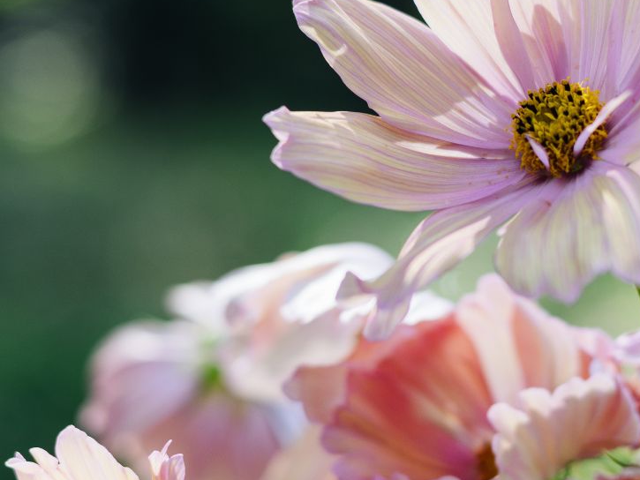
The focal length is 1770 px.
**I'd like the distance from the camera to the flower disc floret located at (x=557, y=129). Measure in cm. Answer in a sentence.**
Relative to the camera, the flower disc floret located at (x=557, y=129) sits at a depth of 23.8 cm.

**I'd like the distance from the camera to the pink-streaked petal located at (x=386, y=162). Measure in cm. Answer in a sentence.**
Relative to the camera, the pink-streaked petal located at (x=386, y=162) sits at a depth of 23.3 cm.

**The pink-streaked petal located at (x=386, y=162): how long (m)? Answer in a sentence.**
A ruler laid along the pink-streaked petal located at (x=386, y=162) would read about 0.035 m.

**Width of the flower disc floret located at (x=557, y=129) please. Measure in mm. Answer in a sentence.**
Edge to edge, the flower disc floret located at (x=557, y=129) spans 14 mm.

